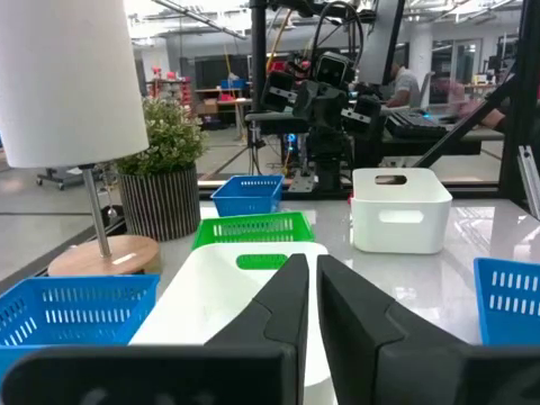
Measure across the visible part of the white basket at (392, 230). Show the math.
True span ≈ 13.7 cm
Opposite edges: (352, 211), (448, 211)
Span in the image = 448 − 352 = 96 px
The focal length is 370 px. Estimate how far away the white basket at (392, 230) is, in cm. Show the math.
Depth = focal length × true span / span in the image = 370 × 13.7 / 96 = 52.8 cm
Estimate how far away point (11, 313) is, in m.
0.37
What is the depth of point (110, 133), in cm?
40.0
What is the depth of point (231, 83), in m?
3.94
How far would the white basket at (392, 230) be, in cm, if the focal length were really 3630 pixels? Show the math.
Depth = focal length × true span / span in the image = 3630 × 13.7 / 96 = 518.0 cm
